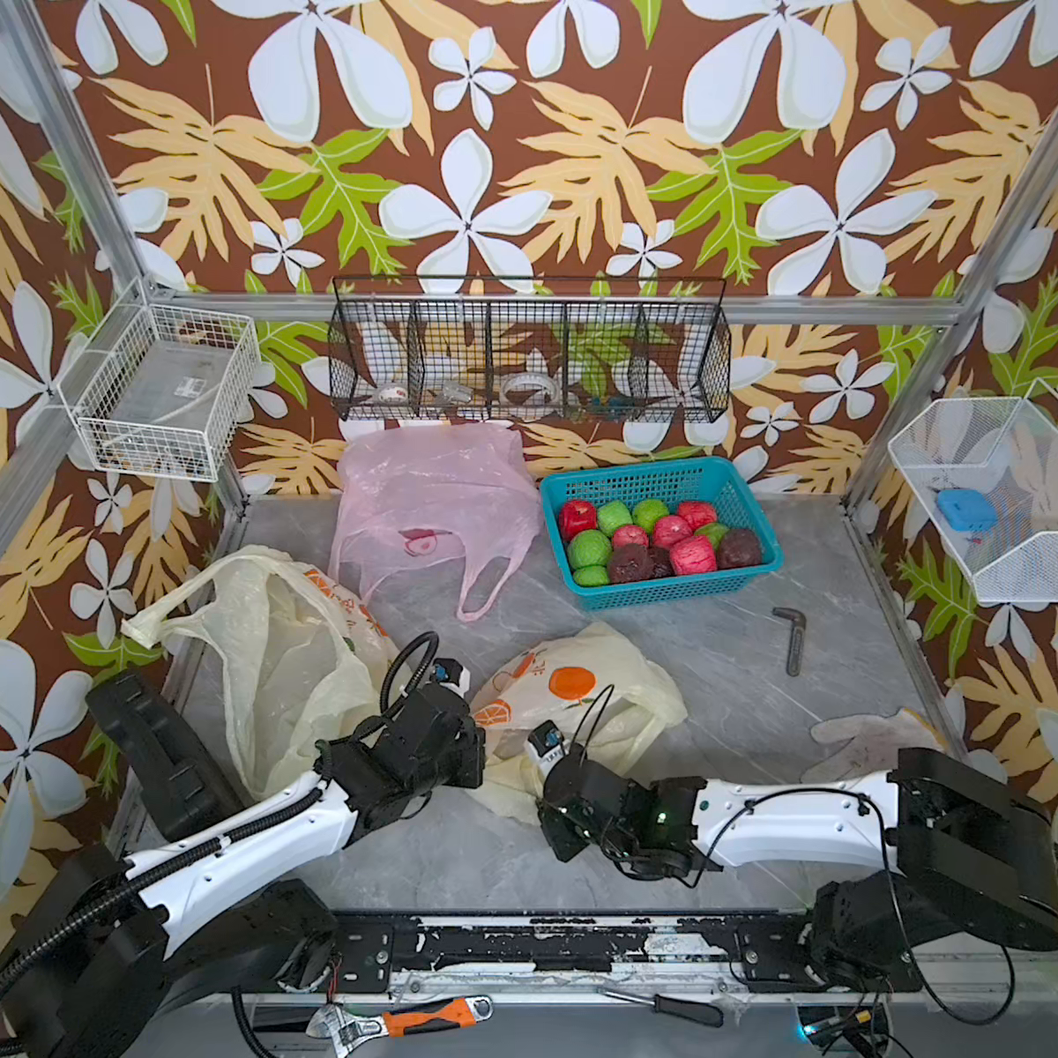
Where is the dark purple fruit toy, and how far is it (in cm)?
(632, 562), 99.3 cm
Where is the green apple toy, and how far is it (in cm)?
(647, 512), 113.3 cm
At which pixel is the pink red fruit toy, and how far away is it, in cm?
(629, 533), 108.9 cm
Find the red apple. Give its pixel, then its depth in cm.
(575, 515), 111.2 cm
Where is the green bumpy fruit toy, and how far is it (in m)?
(614, 516), 1.119 m
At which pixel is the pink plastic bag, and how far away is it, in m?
(480, 485), 1.096 m
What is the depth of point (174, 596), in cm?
80.0
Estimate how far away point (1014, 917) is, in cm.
42.4
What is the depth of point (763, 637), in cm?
104.4
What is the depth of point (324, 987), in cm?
73.3
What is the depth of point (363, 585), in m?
1.076
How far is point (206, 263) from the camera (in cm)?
91.4
